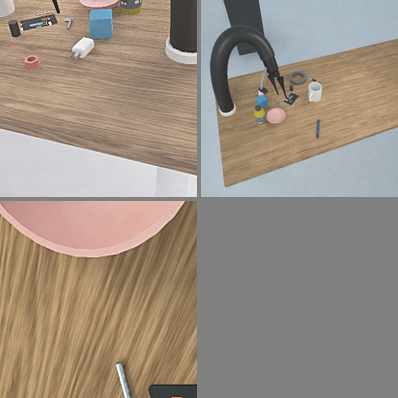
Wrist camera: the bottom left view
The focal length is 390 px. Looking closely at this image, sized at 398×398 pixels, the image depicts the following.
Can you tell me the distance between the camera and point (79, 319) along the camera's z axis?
191mm

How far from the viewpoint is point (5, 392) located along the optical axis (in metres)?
0.245

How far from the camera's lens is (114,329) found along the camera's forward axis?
181mm

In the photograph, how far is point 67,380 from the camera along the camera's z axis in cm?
21.1
